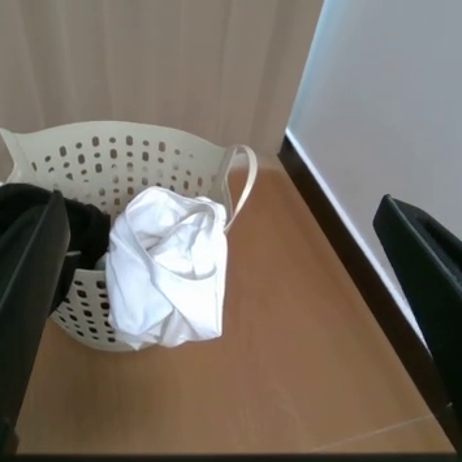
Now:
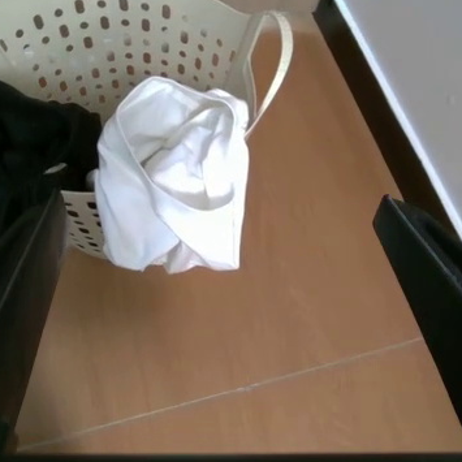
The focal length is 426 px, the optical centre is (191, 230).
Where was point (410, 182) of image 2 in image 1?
[367, 286]
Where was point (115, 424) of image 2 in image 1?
out of view
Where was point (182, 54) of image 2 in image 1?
[173, 177]
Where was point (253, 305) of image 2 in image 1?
[235, 394]
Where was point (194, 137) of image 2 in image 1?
[184, 230]
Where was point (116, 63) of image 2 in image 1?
[119, 184]
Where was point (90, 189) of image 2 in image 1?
[101, 268]
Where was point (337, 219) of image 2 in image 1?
[308, 318]
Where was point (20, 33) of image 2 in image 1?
[48, 158]
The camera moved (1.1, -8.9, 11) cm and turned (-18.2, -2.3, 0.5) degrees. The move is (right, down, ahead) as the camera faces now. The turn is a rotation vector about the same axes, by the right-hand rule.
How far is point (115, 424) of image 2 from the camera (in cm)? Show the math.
Match in image 1: out of view, so can't triangulate
Depth ≈ 67.4 cm
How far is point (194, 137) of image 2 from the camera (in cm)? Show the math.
Match in image 1: (184, 230)
Lens distortion: small
With the camera's turn undone = (184, 230) rotated by (18.2, 2.3, -0.5) degrees = (201, 90)
Parallax in y = 90 − 137 = -47 px
Pixels from centre = 90 − 230 = -140 px
Depth = (focal length × move down − pixels from centre × move ahead) / parallax = (426 × (-8.9) − (-140) × 11) / (-47) = (-3791.4 − (-1540)) / (-47) = -2251.4 / (-47) = 47.9 cm
